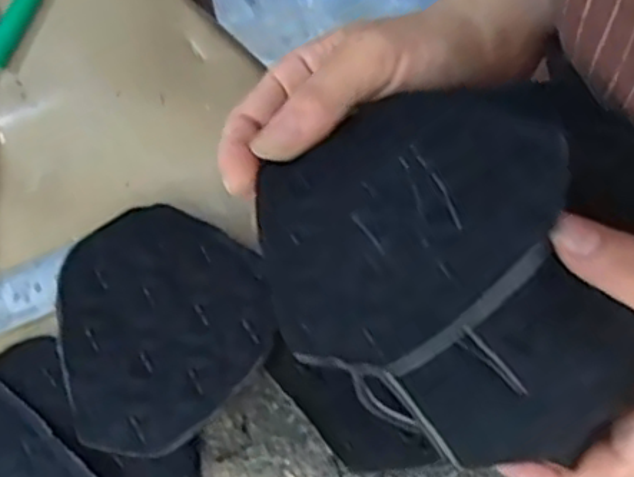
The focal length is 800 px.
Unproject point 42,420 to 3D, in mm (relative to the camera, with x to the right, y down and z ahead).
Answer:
(-109, 73, 331)

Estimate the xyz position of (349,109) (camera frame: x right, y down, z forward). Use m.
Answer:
(0.012, -0.047, 0.289)

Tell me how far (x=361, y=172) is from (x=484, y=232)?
2.09 inches

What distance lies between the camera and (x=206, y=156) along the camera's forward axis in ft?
1.214

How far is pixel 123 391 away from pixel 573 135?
209 millimetres

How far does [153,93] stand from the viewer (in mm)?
387

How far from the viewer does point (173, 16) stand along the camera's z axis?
410mm

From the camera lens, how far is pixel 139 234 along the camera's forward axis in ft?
1.185

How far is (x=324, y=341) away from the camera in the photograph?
0.767 ft

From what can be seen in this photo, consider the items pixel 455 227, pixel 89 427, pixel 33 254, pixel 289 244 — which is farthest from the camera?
pixel 33 254

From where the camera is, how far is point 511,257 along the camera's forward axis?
216mm

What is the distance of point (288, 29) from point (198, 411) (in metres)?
0.863

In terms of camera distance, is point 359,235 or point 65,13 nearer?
point 359,235

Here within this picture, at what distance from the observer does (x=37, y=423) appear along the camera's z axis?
1.086 feet

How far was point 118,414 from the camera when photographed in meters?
0.318

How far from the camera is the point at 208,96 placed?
385mm

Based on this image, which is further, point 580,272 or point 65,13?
point 65,13

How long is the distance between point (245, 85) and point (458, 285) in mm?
202

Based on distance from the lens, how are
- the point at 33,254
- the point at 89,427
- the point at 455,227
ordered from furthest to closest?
the point at 33,254
the point at 89,427
the point at 455,227

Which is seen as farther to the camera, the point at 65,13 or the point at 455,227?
the point at 65,13

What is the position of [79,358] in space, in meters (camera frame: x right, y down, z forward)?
(-0.096, 0.049, 0.336)

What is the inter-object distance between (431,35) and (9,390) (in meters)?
0.224

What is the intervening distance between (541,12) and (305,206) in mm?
145
